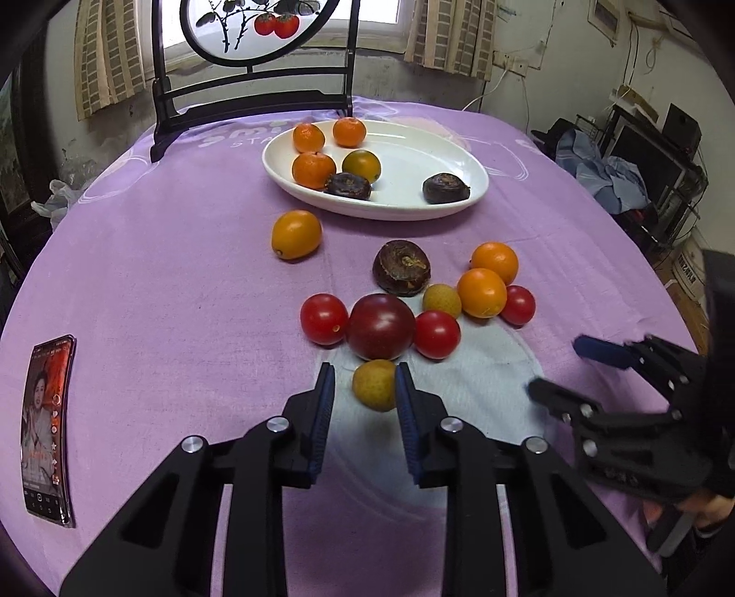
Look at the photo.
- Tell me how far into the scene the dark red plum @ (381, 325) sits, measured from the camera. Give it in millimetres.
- ~148mm
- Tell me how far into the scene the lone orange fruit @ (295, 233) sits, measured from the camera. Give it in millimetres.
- ~197mm
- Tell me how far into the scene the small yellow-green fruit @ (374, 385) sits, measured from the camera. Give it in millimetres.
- ~140mm
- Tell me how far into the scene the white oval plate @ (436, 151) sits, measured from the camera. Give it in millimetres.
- ~348mm
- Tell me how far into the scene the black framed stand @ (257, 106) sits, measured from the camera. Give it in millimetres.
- ~386mm
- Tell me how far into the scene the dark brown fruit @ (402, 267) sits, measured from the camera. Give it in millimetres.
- ~194mm
